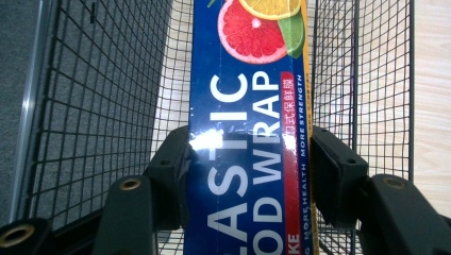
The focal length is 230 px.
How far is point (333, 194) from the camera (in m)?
0.07
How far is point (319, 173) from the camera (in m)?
0.08
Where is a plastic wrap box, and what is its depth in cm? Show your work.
Pixel: (247, 106)
Opposite edges: (188, 130), (311, 125)
Span in pixels = sqrt((311 - 188)^2 + (130 - 125)^2) = 123 px
Actual span ≈ 4.6 cm
Depth = focal length * actual span / span in pixels = 230 * 4.6 / 123 = 8.6 cm
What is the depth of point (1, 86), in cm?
91.9
